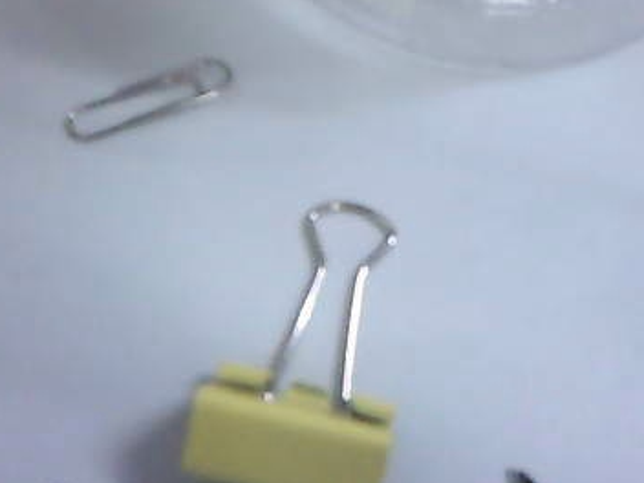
What is the depth value of the surface at (251, 207) in inches?
Answer: 5.3 in.
Give me the range from the camera to the surface at (476, 15). I need it in inches.
Answer: 5.8 in.
For this photo, is the surface at (92, 385) or the surface at (161, 44) closer to the camera?
Answer: The surface at (92, 385).
Using depth, how far is the surface at (161, 44) from the surface at (452, 450) in inches?
Answer: 3.3 in.
Is the surface at (425, 333) more distant from the camera than 9 in? Write 1 for yes and 0 for no.
Answer: 0
Does the surface at (452, 450) sit beyond the 2 in mark from the camera? Write 1 for yes and 0 for no.
Answer: 1
i need the depth for the surface at (41, 366)
I need it in inches.
Answer: 4.9 in.
how far is it the surface at (92, 385) to the surface at (425, 333)
I need it in inches.
Answer: 1.9 in.
